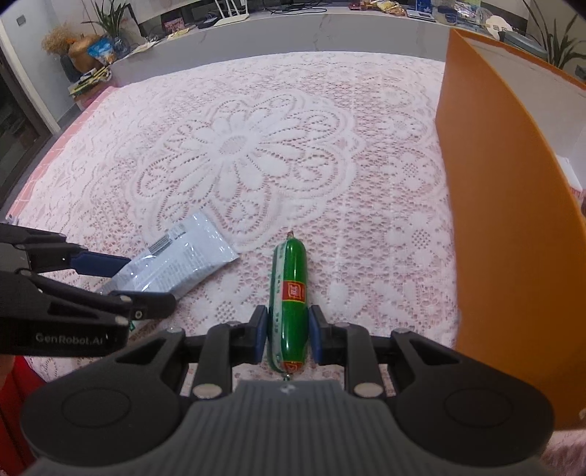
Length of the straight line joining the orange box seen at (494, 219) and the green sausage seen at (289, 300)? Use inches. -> 4.6
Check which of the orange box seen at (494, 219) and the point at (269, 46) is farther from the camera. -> point at (269, 46)
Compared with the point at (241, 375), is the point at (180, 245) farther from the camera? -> Yes.
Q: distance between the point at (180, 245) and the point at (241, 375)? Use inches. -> 4.5
